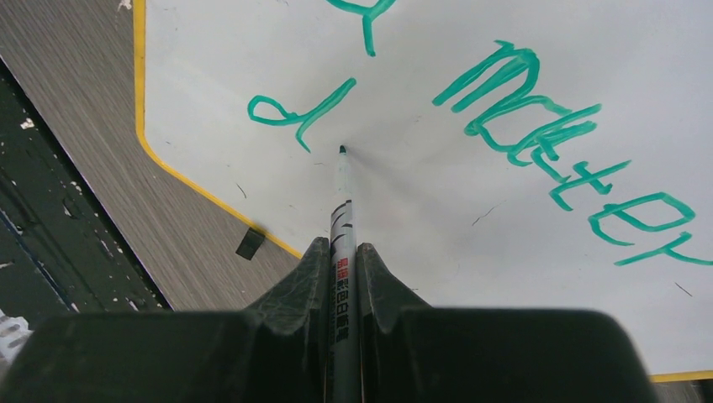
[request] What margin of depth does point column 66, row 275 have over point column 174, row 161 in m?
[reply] 0.040m
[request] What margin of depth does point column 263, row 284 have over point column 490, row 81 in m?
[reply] 0.171m
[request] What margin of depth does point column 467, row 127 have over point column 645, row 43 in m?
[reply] 0.041m
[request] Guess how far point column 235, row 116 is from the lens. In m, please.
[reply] 0.193m
